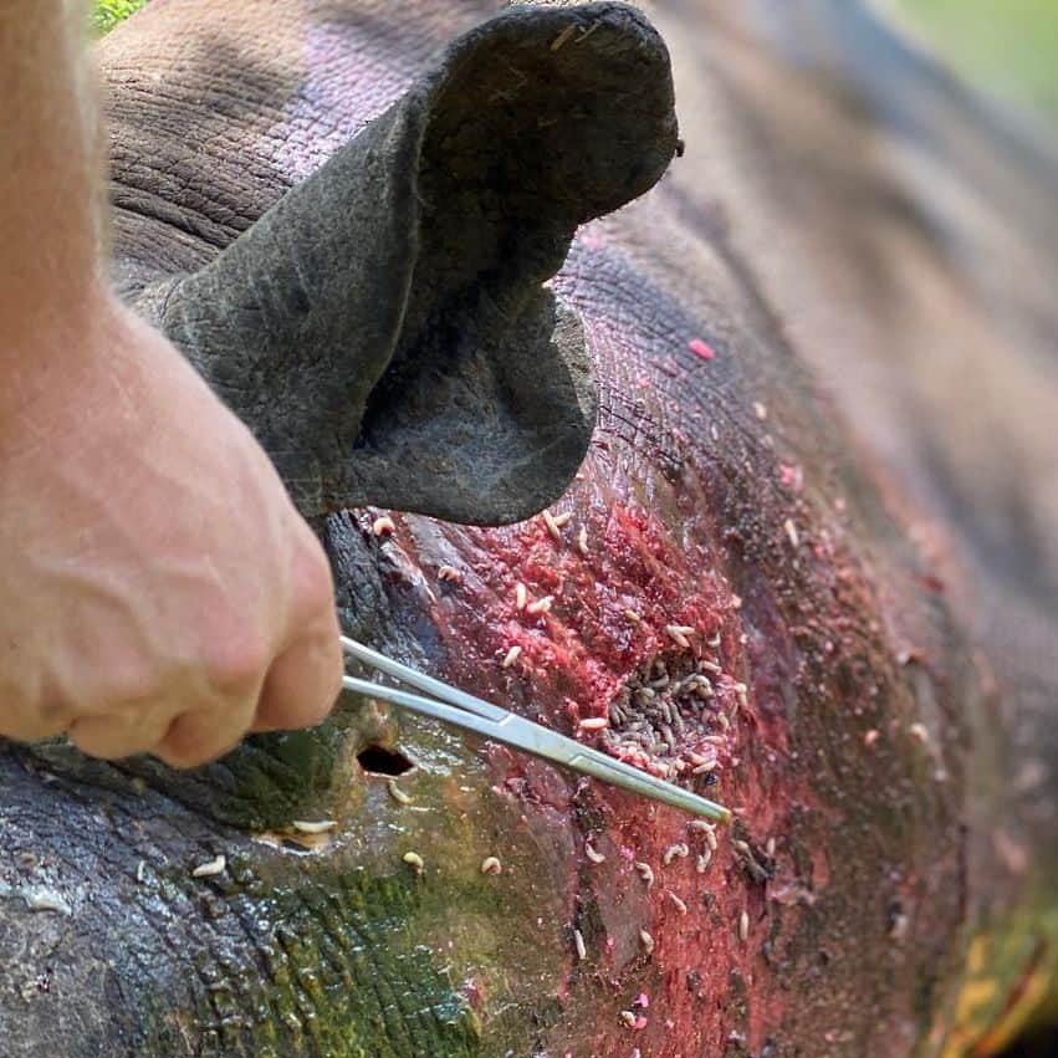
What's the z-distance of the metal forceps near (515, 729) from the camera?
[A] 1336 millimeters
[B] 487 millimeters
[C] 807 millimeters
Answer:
C
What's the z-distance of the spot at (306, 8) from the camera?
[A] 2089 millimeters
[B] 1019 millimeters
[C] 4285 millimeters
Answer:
B
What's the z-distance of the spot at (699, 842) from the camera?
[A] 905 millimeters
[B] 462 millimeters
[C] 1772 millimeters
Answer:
A
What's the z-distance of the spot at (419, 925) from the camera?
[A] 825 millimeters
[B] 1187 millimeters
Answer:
A
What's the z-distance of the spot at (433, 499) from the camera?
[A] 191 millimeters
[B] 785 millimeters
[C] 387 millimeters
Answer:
B
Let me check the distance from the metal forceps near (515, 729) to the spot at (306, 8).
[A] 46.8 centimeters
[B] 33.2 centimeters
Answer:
B
